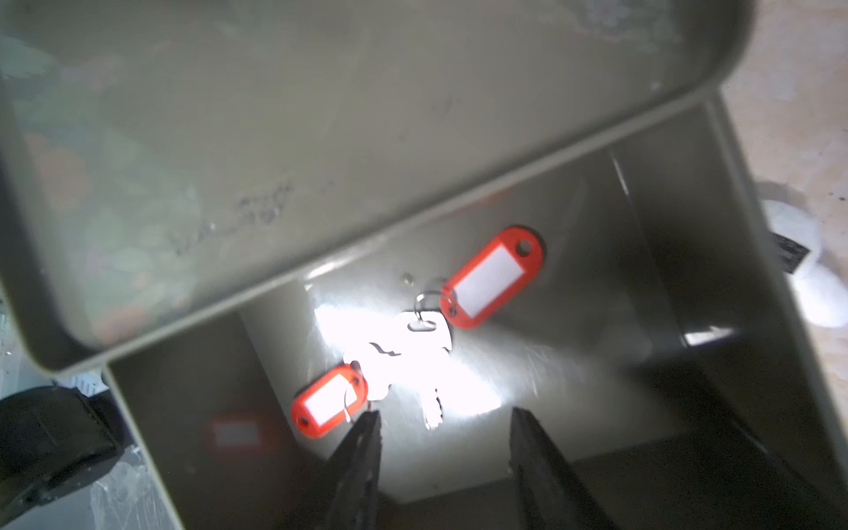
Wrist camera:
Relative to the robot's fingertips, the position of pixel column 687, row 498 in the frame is lower.
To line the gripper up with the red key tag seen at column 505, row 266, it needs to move 1.1 inches right.
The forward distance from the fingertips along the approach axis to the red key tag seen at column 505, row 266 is 1.8 inches.
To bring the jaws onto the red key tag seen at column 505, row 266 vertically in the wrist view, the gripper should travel 1.2 inches up.
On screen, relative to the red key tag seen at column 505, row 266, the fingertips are lower.
